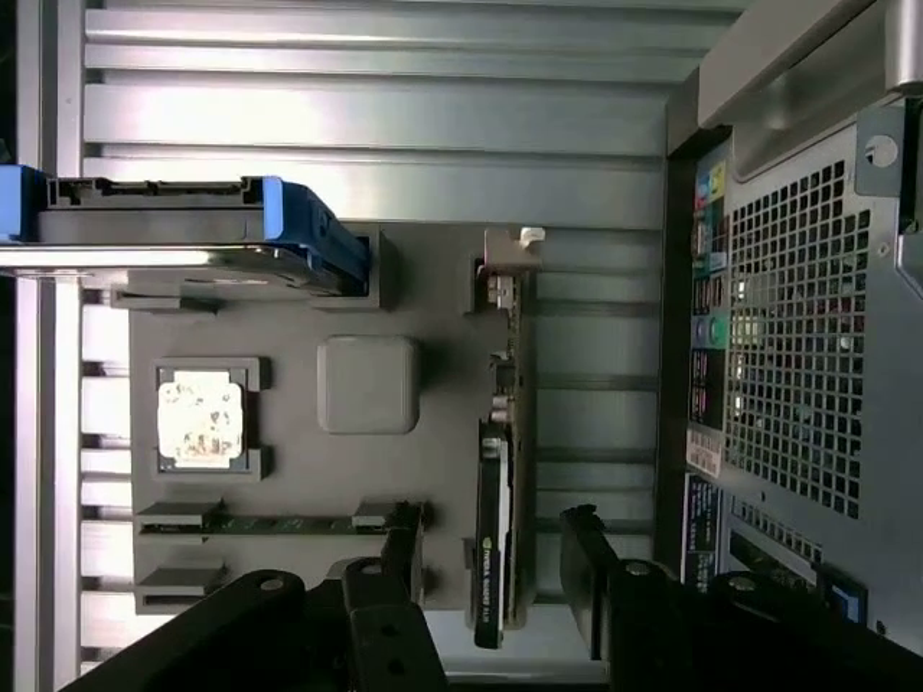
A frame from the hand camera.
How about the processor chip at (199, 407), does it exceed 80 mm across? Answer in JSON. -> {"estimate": false}
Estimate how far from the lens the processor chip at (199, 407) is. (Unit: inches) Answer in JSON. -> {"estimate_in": 11.4}
